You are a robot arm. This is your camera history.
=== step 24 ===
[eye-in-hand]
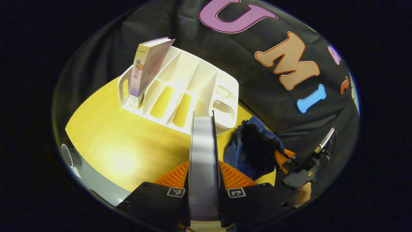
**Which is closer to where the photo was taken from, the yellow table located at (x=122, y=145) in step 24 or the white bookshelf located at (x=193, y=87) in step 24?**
The yellow table.

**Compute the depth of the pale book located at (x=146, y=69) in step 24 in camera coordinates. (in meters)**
0.182 m.

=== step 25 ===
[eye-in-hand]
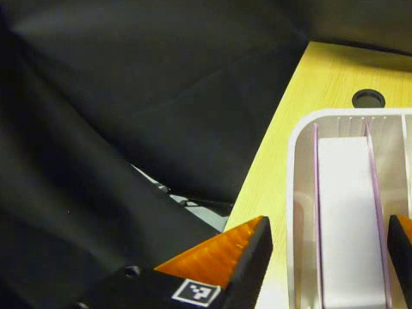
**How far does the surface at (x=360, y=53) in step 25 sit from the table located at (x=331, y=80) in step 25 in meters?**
0.086 m.

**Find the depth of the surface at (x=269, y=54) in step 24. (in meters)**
0.301 m.

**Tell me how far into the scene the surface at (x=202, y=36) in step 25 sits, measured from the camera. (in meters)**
0.390 m.

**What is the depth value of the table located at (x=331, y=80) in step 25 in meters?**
0.407 m.

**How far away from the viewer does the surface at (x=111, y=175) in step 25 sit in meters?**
0.526 m.

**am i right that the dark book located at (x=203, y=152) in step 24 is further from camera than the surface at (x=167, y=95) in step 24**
Nope.

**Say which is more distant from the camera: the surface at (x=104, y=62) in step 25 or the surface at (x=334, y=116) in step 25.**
The surface at (x=104, y=62) in step 25.

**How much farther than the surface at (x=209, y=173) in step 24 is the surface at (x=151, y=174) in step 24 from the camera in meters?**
0.107 m.

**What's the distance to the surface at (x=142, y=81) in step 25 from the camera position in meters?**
0.433 m.

